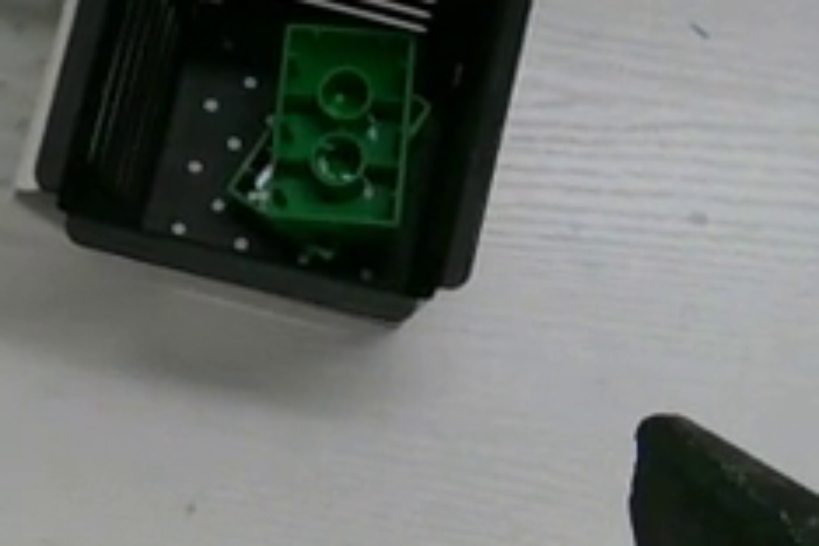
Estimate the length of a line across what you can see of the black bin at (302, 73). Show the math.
Actual span ≈ 8.4 cm
Edge pixels: (75, 19), (501, 122)
Apparent span = √((501 - 75)² + (122 - 19)²) = 438 px
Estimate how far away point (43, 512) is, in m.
0.36
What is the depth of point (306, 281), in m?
0.26
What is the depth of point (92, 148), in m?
0.29
